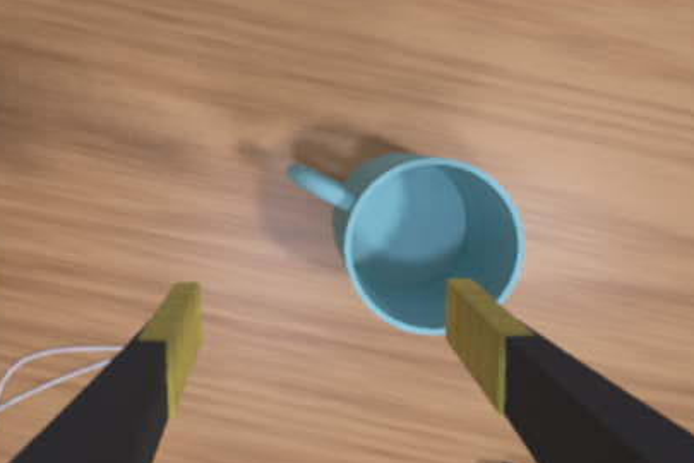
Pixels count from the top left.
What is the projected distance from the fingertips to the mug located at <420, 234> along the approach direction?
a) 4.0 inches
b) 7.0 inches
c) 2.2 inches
b) 7.0 inches
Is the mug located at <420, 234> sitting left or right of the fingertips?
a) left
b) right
b) right
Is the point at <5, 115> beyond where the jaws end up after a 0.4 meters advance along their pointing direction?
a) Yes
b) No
b) No
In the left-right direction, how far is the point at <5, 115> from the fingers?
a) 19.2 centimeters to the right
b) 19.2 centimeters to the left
b) 19.2 centimeters to the left
